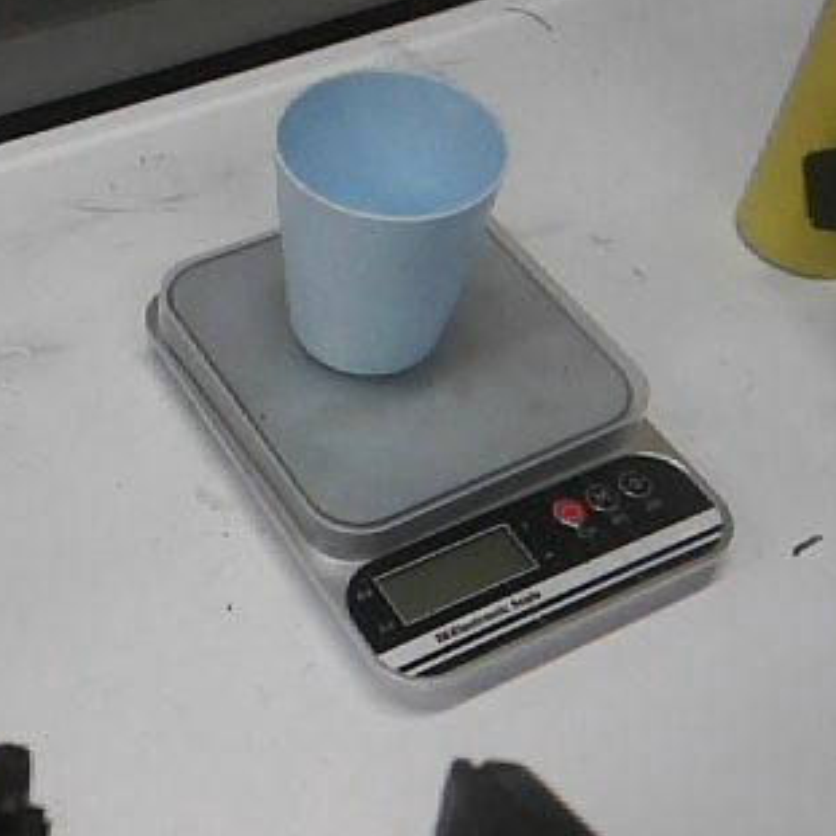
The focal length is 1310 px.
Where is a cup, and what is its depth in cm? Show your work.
Position in the image: (391, 157)
Edge pixels: (391, 71), (391, 372)
Apparent size = 372 − 71 = 301 px
True size ≈ 10.0 cm
Distance from the camera = focal length × true size / apparent size = 1310 × 10.0 / 301 = 43.5 cm
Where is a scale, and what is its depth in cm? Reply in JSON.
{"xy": [487, 509], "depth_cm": 46.2}
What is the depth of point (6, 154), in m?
0.601
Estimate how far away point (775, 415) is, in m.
0.524
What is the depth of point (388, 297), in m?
0.434
